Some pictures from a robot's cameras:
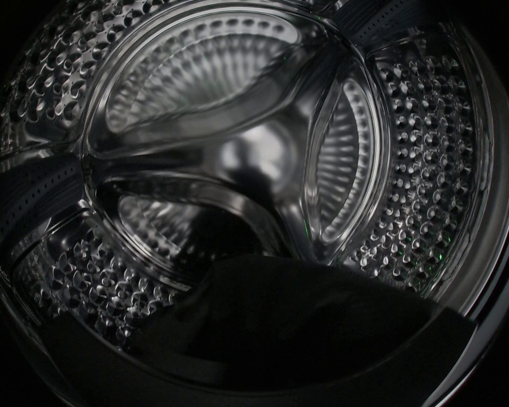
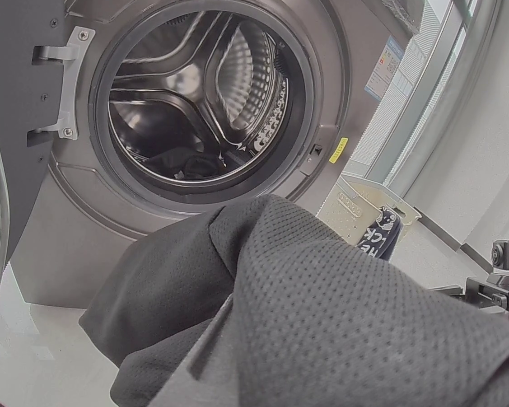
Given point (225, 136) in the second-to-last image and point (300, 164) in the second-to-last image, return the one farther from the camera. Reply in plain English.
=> Of point (225, 136) in the second-to-last image and point (300, 164) in the second-to-last image, the one farther from the camera is point (300, 164) in the second-to-last image.
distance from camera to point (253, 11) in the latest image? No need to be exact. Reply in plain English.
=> Seen from the camera, point (253, 11) in the latest image lies at a depth of 222 millimetres.
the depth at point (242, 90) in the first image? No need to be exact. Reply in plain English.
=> The range from the camera to point (242, 90) in the first image is 116 millimetres.
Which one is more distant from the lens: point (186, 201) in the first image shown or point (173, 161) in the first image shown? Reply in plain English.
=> Measured from the camera, the farther of point (186, 201) in the first image shown and point (173, 161) in the first image shown is point (186, 201) in the first image shown.
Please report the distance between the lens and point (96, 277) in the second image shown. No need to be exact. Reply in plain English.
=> Point (96, 277) in the second image shown has a depth from the camera of 379 millimetres.
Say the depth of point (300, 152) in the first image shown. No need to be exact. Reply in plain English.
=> Point (300, 152) in the first image shown appears at a camera distance of 145 millimetres.
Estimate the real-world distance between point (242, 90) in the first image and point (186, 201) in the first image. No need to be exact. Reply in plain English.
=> Straight-line distance, point (242, 90) in the first image to point (186, 201) in the first image: 139 millimetres.
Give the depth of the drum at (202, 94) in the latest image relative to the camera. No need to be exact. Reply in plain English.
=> From where the picture was taken, the drum at (202, 94) in the latest image is about 527 millimetres away.
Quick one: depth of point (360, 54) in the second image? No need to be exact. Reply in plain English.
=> The distance between the lens and point (360, 54) in the second image is 310 millimetres.
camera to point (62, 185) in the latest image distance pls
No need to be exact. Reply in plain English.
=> Point (62, 185) in the latest image is at a depth of 260 millimetres.
